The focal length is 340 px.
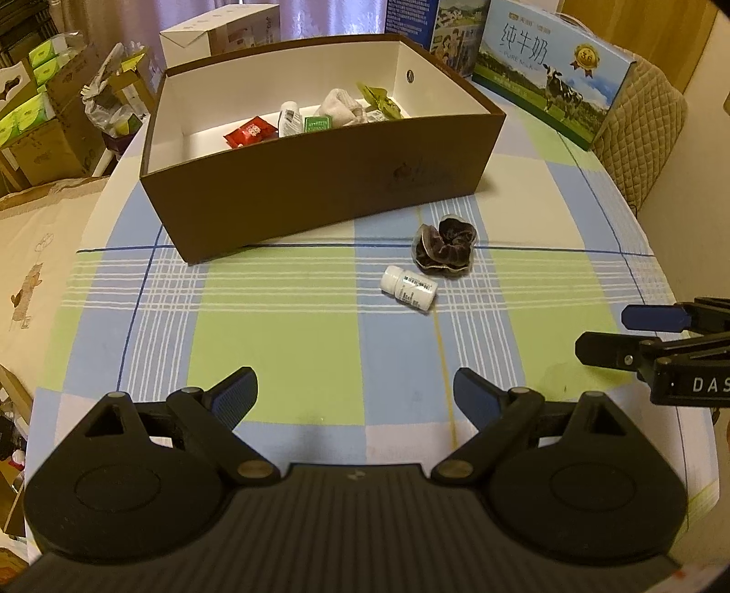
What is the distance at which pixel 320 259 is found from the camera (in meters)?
0.326

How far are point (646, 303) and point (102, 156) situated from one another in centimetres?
146.3

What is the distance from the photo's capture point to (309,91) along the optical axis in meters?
0.435

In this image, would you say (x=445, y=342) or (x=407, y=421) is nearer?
(x=407, y=421)

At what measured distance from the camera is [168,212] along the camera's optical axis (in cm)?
24.7

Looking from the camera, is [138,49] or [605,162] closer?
[605,162]

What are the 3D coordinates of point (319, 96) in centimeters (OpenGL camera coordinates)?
(-5.5, 28.7, -44.9)

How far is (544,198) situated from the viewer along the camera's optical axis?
0.394 m

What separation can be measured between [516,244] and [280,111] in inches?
13.73

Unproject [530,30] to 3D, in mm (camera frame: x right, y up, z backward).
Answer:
(299, 445, -400)

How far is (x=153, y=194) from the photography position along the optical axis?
22.6 cm

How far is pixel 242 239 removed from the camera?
0.314m

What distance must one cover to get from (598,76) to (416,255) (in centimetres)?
46.0

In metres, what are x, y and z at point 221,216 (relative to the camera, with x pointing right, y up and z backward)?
(-0.118, 0.063, -0.278)

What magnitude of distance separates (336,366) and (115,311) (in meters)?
0.230

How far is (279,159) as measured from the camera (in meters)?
0.250

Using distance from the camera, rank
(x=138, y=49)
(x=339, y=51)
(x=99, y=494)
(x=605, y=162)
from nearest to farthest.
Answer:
1. (x=99, y=494)
2. (x=339, y=51)
3. (x=605, y=162)
4. (x=138, y=49)

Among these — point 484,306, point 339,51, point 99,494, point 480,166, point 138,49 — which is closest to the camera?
point 99,494

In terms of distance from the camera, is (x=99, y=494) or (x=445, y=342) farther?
(x=445, y=342)

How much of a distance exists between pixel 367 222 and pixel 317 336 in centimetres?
13.5

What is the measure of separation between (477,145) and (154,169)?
1.020 feet

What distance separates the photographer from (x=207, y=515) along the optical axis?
0.044 m

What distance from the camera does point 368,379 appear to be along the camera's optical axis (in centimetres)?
26.7
